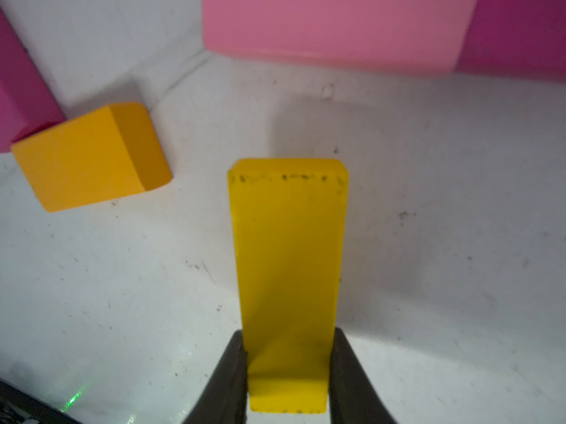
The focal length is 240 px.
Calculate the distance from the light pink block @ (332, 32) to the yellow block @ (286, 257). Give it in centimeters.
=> 5.2 centimeters.
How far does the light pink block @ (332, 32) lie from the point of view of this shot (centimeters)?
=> 5.2 centimeters.
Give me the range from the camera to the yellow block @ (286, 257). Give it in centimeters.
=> 6.6 centimeters.
